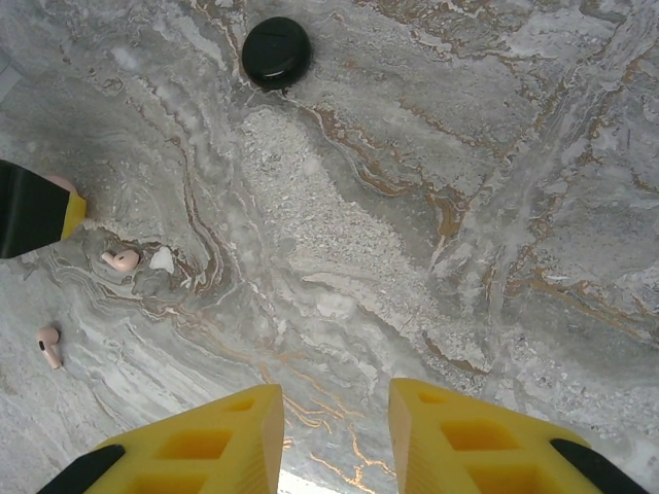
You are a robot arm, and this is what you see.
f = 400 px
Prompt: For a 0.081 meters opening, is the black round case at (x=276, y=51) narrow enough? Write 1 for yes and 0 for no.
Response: 1

